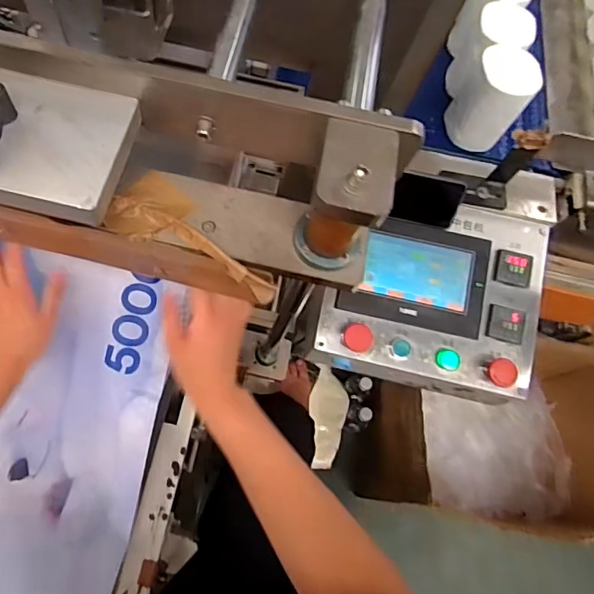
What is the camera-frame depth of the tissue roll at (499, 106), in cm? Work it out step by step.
Opposite edges: (527, 50), (452, 144)
Physical span across the view: about 17.9 cm
Apparent span = sqrt((527 - 452)^2 + (144 - 50)^2) = 120 px
Focal length: about 500 px
Distance from the camera = focal length * physical span / apparent span = 500 * 17.9 / 120 = 74.6 cm
